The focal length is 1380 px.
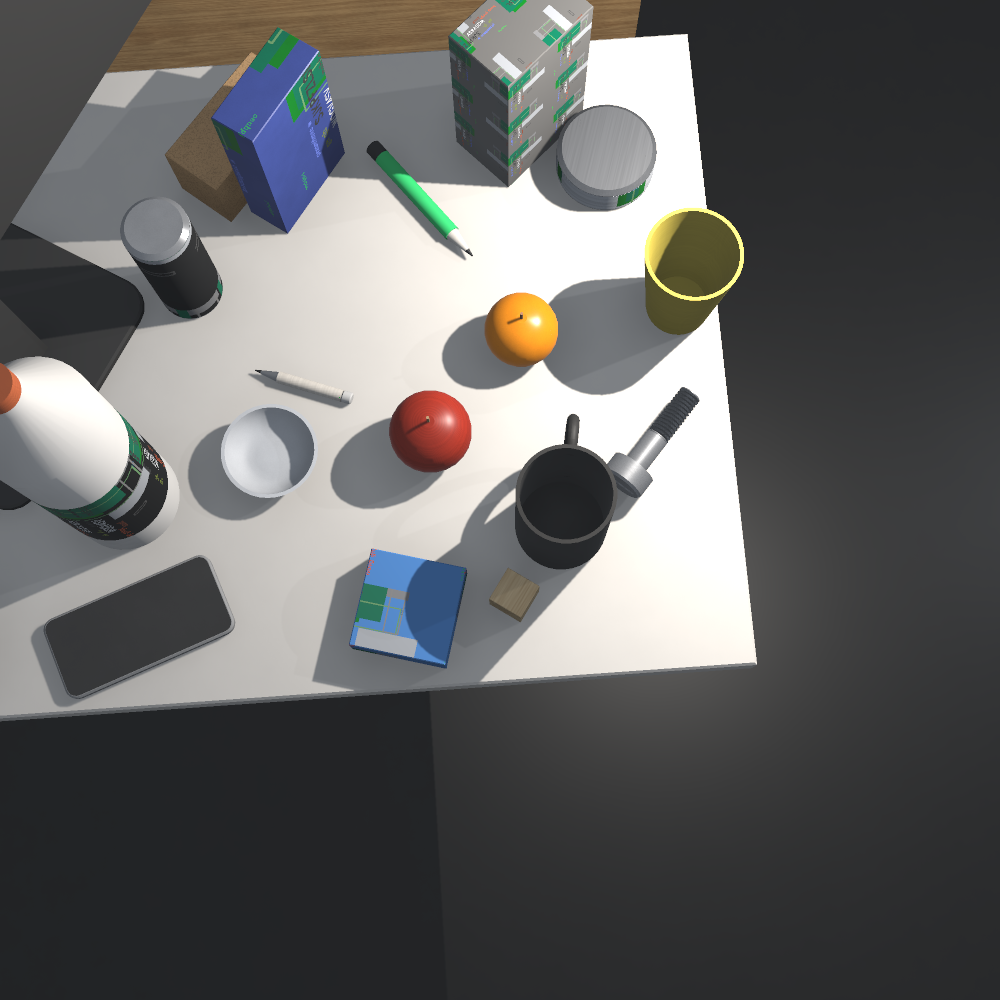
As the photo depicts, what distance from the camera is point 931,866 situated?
75.17 inches

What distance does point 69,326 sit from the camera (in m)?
1.16

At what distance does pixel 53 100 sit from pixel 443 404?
373 millimetres

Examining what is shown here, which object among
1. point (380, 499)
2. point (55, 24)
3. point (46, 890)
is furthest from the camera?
point (46, 890)

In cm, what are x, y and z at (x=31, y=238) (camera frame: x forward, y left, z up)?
(118.2, 40.1, 22.4)

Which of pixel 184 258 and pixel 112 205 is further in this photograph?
pixel 112 205

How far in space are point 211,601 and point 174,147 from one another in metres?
0.38

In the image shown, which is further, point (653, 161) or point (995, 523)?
point (995, 523)

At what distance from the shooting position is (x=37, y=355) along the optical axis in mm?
1149

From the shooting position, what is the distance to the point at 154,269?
3.492 feet

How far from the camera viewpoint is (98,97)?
1221 millimetres

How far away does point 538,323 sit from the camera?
43.91 inches

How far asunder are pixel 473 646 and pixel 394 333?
0.28m

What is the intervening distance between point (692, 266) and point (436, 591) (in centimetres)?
34.7

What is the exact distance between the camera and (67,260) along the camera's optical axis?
3.861 ft

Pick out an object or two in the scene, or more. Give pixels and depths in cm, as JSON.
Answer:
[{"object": "block", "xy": [514, 594], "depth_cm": 109.2}]

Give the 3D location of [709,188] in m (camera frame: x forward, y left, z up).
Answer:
(2.134, -0.324, 0.482)

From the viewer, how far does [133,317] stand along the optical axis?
116.5cm
